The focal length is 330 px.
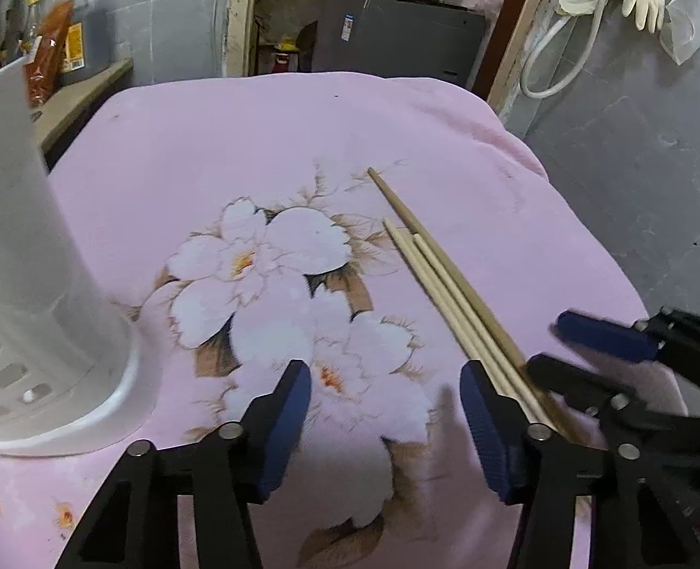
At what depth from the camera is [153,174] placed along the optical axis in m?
0.198

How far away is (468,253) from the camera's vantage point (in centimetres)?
19.3

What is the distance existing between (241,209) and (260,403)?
130 millimetres

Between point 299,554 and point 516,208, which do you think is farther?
point 516,208

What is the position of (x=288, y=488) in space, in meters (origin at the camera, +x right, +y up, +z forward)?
(-0.024, -0.072, 0.100)

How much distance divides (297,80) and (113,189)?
0.237m

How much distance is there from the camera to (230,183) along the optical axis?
0.199 metres

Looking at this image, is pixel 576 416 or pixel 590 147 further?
pixel 590 147

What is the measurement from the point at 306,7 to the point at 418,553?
2097mm

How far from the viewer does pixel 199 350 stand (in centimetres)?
13.1

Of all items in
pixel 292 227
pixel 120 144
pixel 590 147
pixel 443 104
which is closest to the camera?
pixel 292 227

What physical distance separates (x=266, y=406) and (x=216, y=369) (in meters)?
0.048

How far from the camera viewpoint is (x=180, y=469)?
0.210 ft

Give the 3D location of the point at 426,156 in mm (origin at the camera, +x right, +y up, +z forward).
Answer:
(63, 108, 256)

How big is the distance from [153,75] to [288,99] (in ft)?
1.586

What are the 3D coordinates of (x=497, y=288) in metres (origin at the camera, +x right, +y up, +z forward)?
(0.086, -0.003, 0.178)

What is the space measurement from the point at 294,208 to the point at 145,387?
130 mm

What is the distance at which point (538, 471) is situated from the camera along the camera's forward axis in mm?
58

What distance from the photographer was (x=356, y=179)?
0.726 feet

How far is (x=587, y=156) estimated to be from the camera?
0.638m

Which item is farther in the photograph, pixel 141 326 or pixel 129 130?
pixel 129 130

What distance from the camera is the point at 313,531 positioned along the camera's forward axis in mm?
89

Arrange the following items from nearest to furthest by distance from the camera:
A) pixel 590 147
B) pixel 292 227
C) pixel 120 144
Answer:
pixel 292 227 → pixel 120 144 → pixel 590 147
